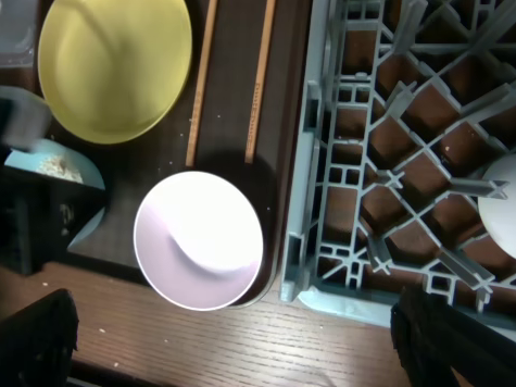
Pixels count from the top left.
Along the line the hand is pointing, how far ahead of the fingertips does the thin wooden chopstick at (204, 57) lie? Roughly 28.8 cm.
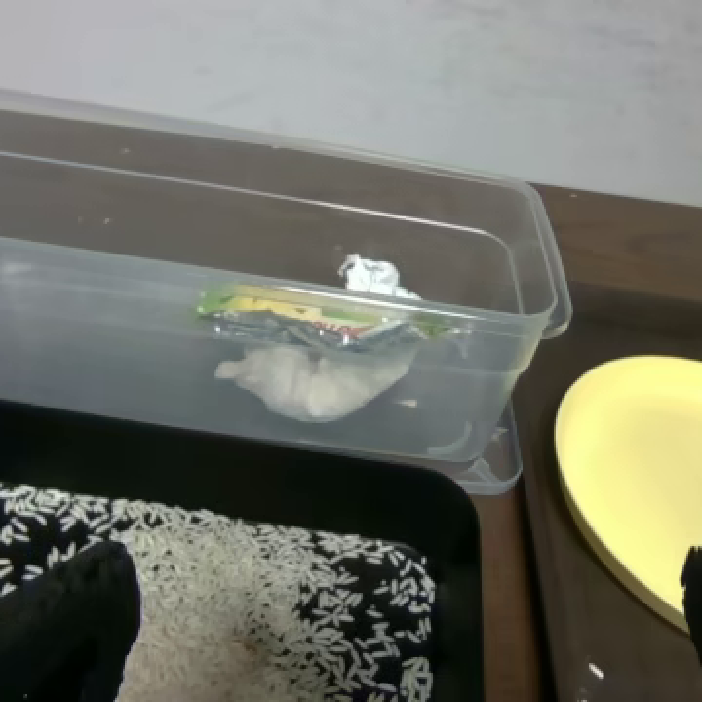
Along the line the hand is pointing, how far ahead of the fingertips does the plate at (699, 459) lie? Roughly 21.3 cm.
